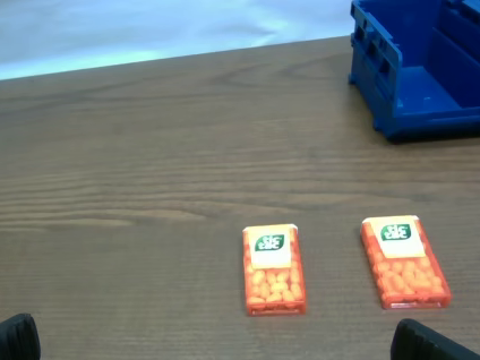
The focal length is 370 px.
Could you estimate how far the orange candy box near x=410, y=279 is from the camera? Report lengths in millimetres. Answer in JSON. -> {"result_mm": 220}
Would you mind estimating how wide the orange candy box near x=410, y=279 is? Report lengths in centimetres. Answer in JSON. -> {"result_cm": 3.9}
